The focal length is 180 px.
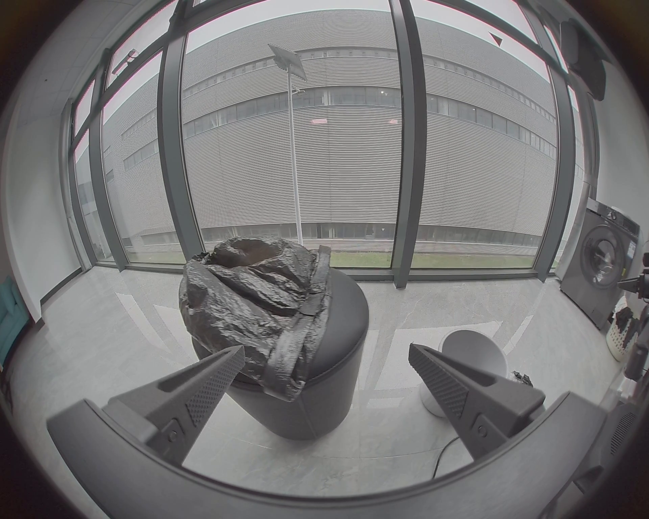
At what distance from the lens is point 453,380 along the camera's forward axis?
53 mm
